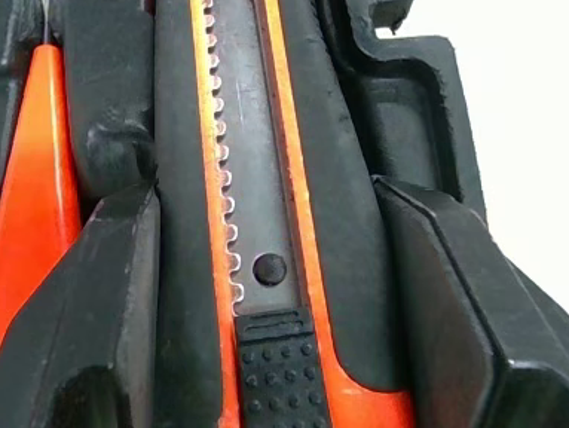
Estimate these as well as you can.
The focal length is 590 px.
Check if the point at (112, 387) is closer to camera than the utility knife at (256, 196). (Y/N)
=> Y.
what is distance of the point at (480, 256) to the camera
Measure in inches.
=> 3.1 inches.
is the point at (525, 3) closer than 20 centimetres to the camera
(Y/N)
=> Y.
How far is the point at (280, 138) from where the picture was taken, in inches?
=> 4.2 inches.
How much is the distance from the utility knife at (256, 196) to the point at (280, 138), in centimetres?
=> 1.2 centimetres.
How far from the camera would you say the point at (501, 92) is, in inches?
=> 5.1 inches.
